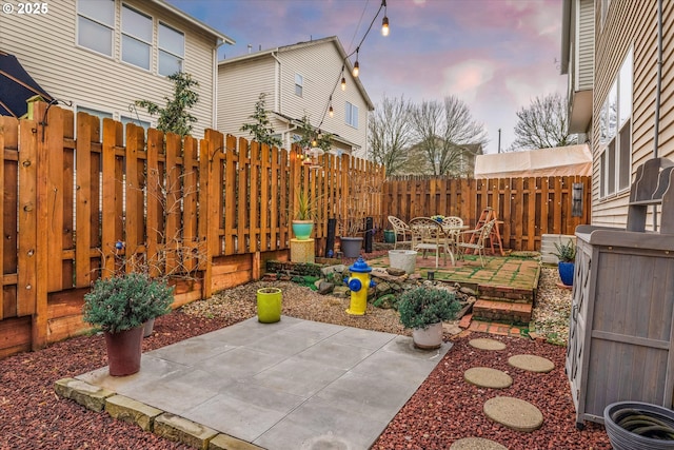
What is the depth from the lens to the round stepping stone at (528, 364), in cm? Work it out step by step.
Opposite edges: (507, 359), (554, 368)
True size across the view: about 38.0 cm
Size in pixels = sqrt((554 - 507)^2 + (368 - 359)^2) = 48 px
Focal length: about 380 px
Distance = focal length * true size / size in pixels = 380 * 38.0 / 48 = 300.8 cm
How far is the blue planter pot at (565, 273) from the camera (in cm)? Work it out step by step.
Opposite edges: (566, 261), (566, 285)
True size across the view: about 33.6 cm
Size in pixels = 285 - 261 = 24 px
Distance = focal length * true size / size in pixels = 380 * 33.6 / 24 = 532.0 cm
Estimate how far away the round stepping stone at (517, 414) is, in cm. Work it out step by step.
Opposite edges: (484, 403), (542, 423)
True size across the view: about 37.0 cm
Size in pixels = sqrt((542 - 484)^2 + (423 - 403)^2) = 61 px
Distance = focal length * true size / size in pixels = 380 * 37.0 / 61 = 230.5 cm
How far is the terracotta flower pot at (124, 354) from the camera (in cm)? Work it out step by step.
Opposite edges: (124, 329), (124, 376)
True size across the view: about 33.5 cm
Size in pixels = 376 - 329 = 47 px
Distance = focal length * true size / size in pixels = 380 * 33.5 / 47 = 270.9 cm
